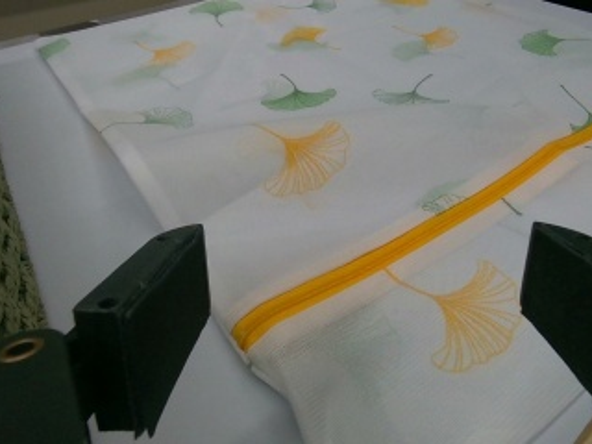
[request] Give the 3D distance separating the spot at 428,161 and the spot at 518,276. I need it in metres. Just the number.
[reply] 0.087
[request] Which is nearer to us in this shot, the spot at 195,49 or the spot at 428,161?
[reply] spot at 428,161
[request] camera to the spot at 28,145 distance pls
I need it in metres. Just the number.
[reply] 0.271
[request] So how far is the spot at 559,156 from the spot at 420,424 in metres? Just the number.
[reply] 0.184
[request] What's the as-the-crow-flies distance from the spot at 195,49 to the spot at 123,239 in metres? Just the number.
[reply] 0.225
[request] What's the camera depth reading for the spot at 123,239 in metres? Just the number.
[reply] 0.206
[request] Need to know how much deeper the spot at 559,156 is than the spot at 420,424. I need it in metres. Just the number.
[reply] 0.094
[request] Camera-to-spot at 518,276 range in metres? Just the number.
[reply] 0.173
